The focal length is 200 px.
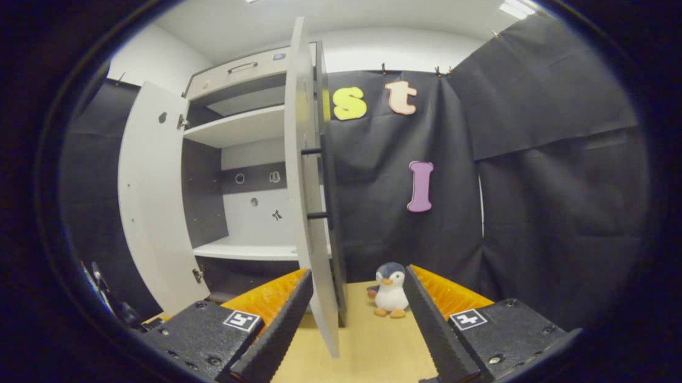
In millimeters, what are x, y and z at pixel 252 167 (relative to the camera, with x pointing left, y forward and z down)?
(377, 770, -116)

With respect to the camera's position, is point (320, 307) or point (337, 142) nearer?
point (320, 307)

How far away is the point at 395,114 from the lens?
3.188 feet

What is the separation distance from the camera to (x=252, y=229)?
0.78 metres

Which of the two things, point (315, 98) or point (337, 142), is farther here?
point (337, 142)

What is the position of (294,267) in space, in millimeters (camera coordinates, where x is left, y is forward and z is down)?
(215, 821, 391)

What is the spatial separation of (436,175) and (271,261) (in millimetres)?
948

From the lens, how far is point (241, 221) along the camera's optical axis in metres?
0.78

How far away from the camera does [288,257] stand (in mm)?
490

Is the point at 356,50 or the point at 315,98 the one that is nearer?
the point at 315,98

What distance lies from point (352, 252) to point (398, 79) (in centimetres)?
118.1

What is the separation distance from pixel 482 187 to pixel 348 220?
0.75 meters

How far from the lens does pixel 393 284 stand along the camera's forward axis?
22.44 inches

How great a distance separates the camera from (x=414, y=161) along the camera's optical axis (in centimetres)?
95.2

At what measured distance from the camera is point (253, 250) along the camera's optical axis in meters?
0.55

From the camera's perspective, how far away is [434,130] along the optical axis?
3.052ft

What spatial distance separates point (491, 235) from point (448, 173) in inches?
18.24

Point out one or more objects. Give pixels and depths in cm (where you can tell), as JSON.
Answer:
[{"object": "desk", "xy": [365, 354]}, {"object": "small toy penguin", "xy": [390, 289], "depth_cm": 58.0}]
